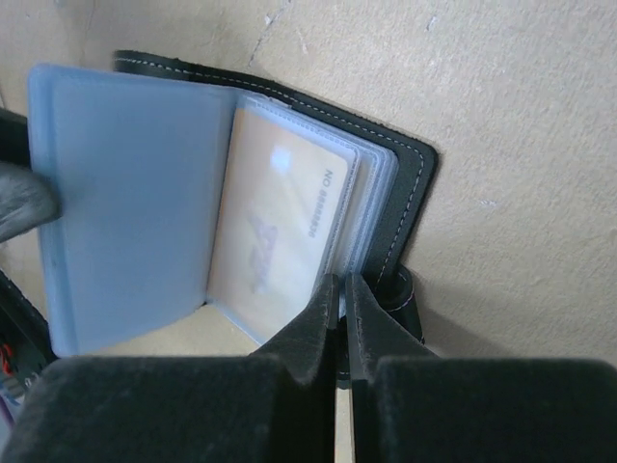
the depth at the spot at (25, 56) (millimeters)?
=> Approximately 270 millimeters.
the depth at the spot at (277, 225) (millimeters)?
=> Approximately 159 millimeters.
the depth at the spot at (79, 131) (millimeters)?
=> Approximately 128 millimeters.
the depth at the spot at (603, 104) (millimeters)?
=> Approximately 98 millimeters.
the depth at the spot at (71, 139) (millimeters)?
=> Approximately 127 millimeters.
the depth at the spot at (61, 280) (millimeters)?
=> Approximately 141 millimeters.
